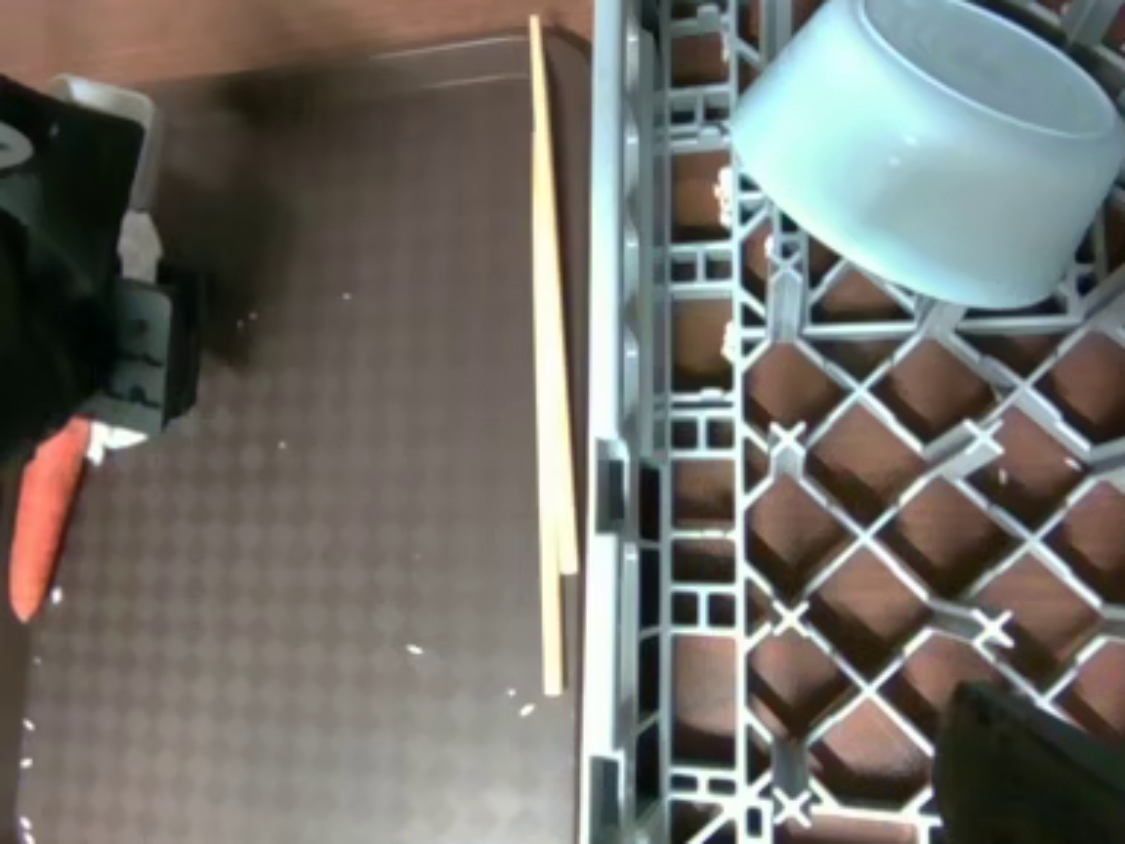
Q: At what distance from the camera does the white bowl at x=927, y=133 appear?
[A] 10.2 inches [B] 1.3 inches [C] 5.1 inches [D] 2.6 inches
A: [A]
Q: For my lab report, what is the width of the white bowl at x=927, y=133?
[A] 0.4 inches [B] 1.9 inches [C] 4.0 inches [D] 0.9 inches
A: [C]
